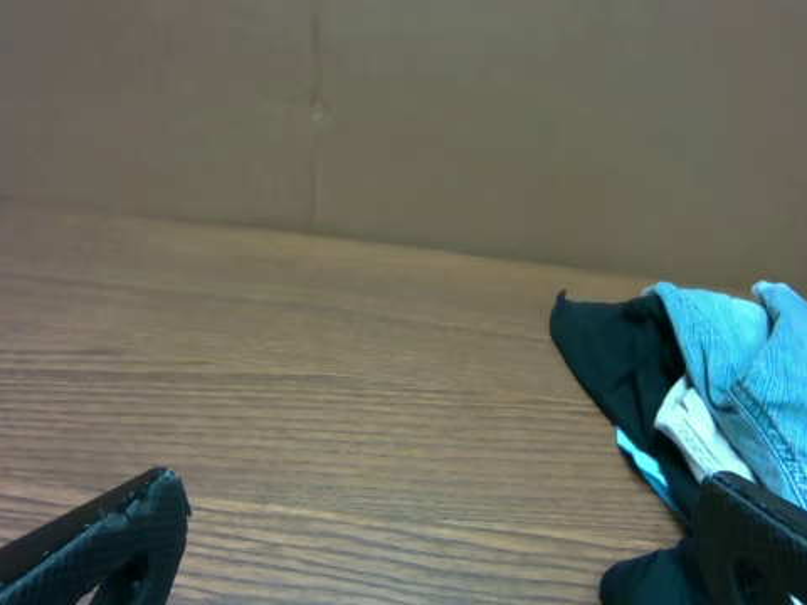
**Report the horizontal and vertical correction that brings the gripper in line with the black cloth seen at <659, 577>.**
right by 10.6 cm and down by 15.9 cm

**Given the gripper's current pointing direction, how far ahead of the fingertips is the black cloth seen at <659, 577>?**
about 11.2 cm

